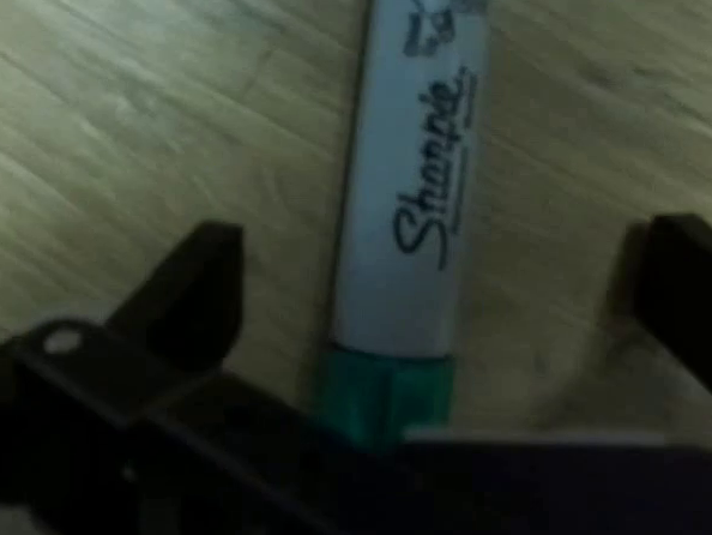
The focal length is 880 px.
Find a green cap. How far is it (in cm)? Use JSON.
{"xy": [388, 385], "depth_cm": 14.8}
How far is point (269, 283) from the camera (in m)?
0.158
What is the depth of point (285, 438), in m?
0.089
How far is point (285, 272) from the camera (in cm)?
15.8
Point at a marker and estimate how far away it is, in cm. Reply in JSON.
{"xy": [418, 127], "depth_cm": 14.6}
